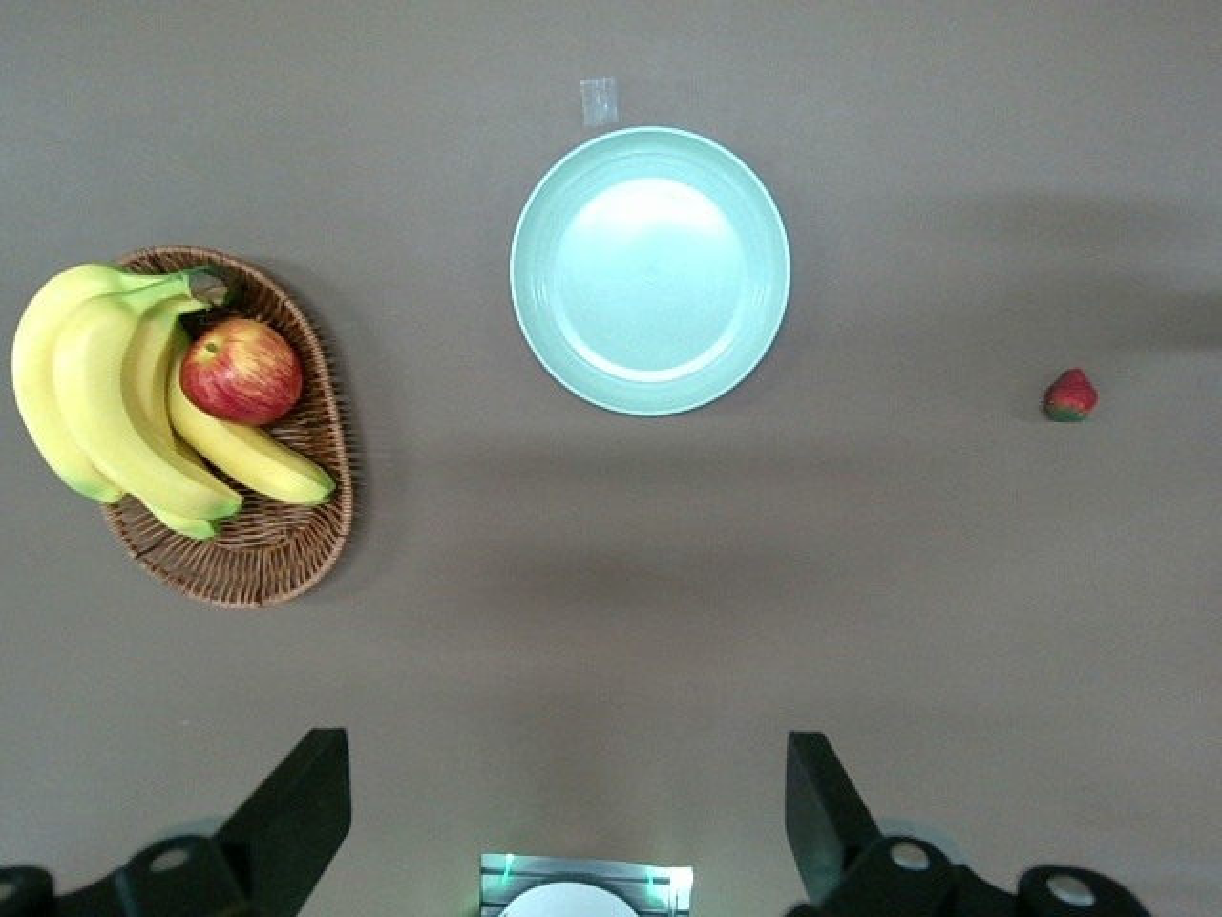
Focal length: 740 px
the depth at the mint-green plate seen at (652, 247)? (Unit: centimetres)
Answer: 53 centimetres
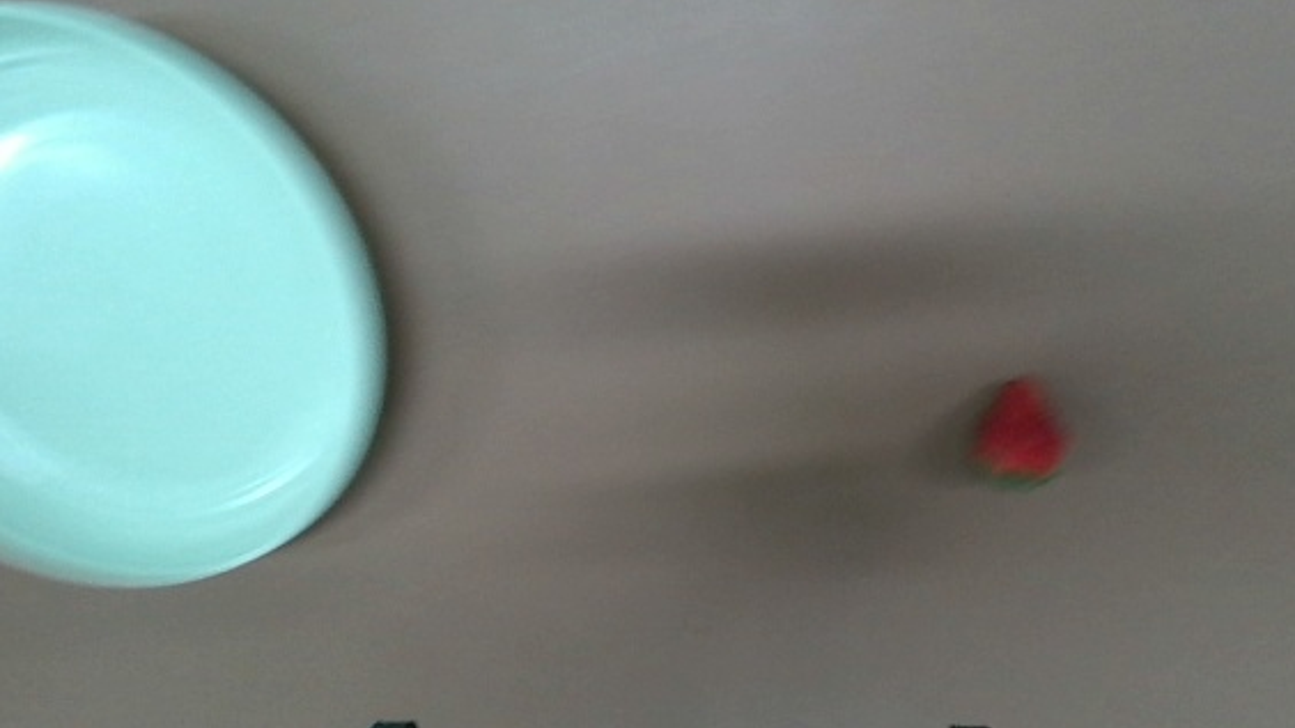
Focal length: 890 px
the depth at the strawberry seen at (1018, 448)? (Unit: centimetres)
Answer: 31 centimetres
